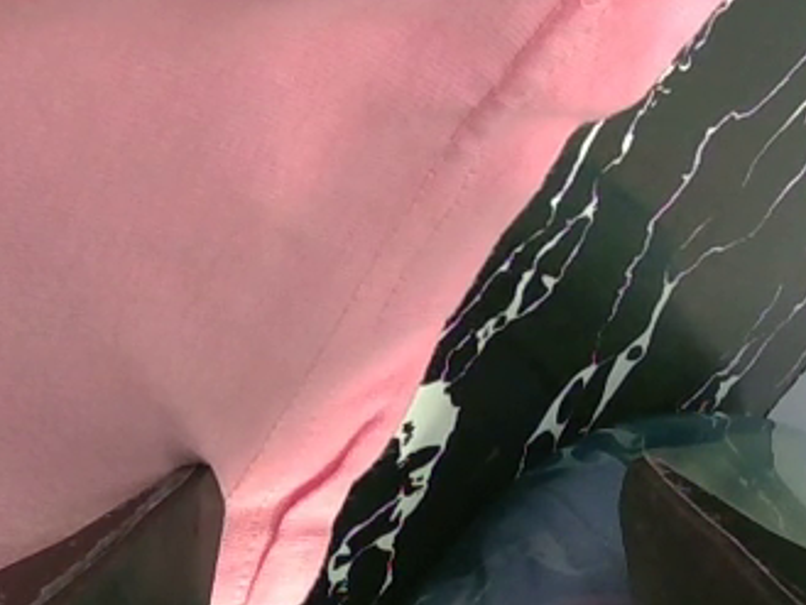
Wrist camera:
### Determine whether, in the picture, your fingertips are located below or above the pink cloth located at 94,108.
below

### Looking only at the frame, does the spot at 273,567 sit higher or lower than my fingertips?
lower

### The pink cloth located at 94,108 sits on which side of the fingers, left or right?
left

